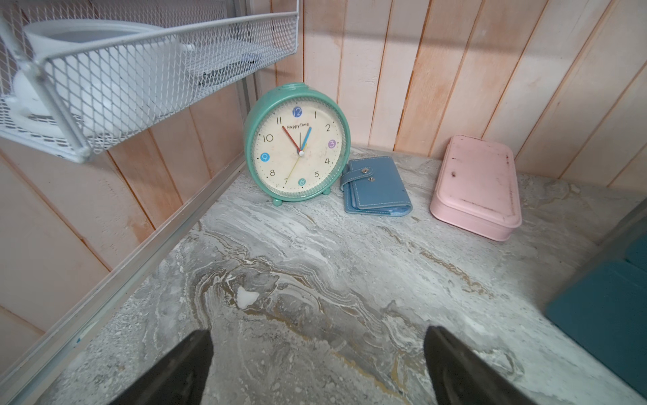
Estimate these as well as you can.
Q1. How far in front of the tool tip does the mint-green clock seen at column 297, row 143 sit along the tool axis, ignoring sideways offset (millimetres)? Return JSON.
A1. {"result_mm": 200}

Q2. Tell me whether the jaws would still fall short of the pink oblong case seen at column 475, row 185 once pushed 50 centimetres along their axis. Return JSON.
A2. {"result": false}

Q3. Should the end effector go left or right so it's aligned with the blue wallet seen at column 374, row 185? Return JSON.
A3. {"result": "right"}

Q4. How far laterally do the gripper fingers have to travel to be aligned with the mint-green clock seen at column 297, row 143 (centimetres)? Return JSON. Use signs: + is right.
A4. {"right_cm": -2.3}

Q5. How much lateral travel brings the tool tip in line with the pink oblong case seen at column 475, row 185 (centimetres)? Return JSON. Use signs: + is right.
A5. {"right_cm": 19.8}

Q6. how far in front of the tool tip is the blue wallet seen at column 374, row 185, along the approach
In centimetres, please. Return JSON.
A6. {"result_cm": 21.6}

